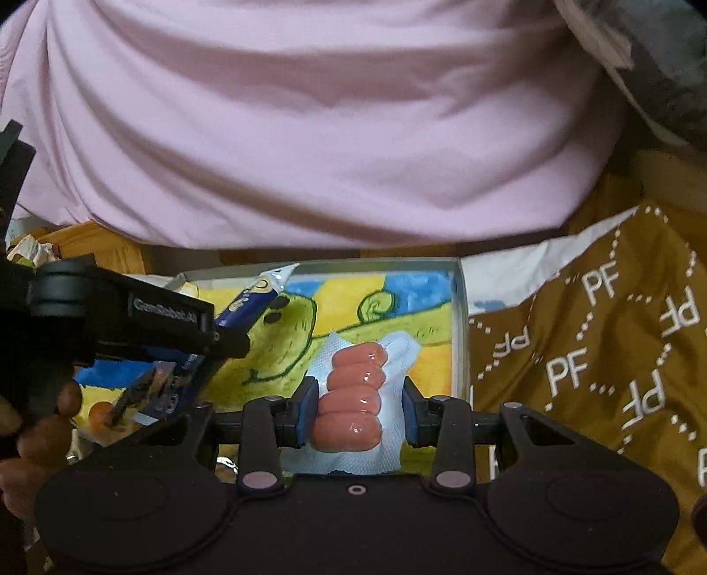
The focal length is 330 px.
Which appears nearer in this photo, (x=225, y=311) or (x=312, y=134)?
(x=225, y=311)

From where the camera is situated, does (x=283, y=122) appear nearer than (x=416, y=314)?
No

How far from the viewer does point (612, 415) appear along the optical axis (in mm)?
149

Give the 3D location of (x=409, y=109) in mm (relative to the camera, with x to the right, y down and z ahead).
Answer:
(60, -232, 338)

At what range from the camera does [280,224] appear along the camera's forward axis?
360mm

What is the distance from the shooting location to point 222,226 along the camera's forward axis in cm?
36.5

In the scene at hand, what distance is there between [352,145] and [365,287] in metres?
0.163

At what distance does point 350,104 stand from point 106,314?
358 millimetres

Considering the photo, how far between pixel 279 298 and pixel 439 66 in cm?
32.8

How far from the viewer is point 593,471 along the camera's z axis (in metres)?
0.050

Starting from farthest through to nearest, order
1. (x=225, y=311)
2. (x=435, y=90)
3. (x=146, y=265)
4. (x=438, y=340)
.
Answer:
(x=146, y=265) → (x=435, y=90) → (x=438, y=340) → (x=225, y=311)

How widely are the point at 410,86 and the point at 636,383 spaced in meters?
0.368

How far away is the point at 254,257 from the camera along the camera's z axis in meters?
0.397

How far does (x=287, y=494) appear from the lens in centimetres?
5.3

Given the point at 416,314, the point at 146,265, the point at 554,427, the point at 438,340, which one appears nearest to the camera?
the point at 554,427

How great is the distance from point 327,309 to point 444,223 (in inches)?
6.05

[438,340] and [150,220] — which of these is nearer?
[438,340]

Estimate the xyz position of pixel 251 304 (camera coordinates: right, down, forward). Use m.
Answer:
(-0.074, -0.001, 0.220)

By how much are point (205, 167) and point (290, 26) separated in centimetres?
21.1

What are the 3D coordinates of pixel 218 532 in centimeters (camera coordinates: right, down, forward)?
(-2.2, 3.7, 4.1)

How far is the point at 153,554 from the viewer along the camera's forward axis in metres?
0.031

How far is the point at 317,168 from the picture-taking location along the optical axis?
1.114ft

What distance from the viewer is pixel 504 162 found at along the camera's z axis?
0.321 m
